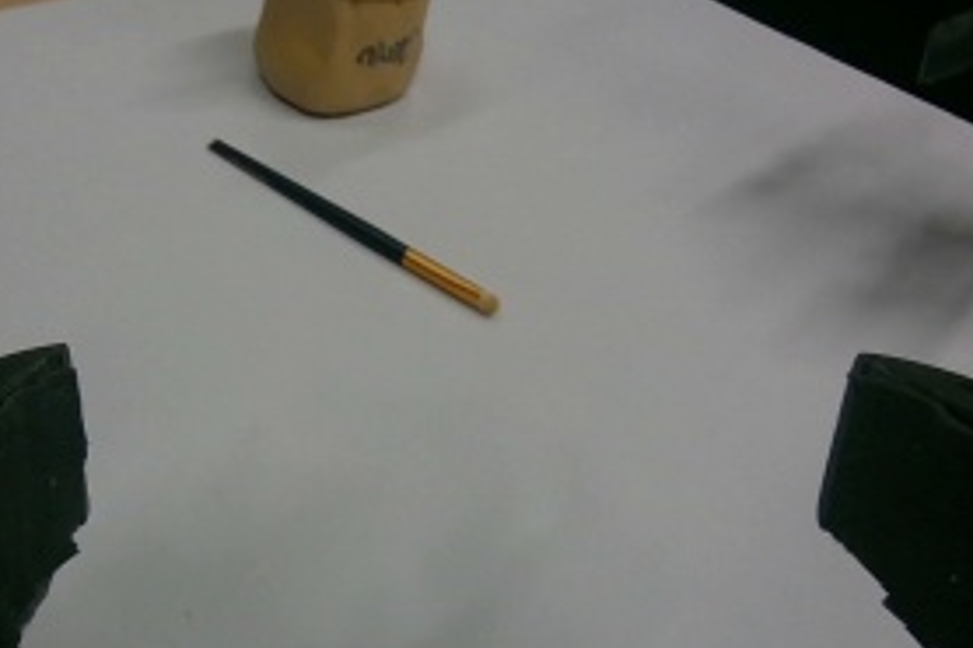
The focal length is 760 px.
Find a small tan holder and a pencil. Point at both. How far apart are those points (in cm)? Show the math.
Small tan holder: at (337, 43), depth ≈ 34.6 cm
Pencil: at (348, 222), depth ≈ 31.5 cm
Offset in the image plane ≈ 8.7 cm
Depth offset = 34.6 - 31.5 = 3.1 cm
Total distance = √(offset in the image plane² + depth offset²) = √(8.7² + 3.1²) = 9.2 cm
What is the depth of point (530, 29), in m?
0.484
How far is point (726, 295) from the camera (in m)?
0.333
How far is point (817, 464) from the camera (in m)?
0.276
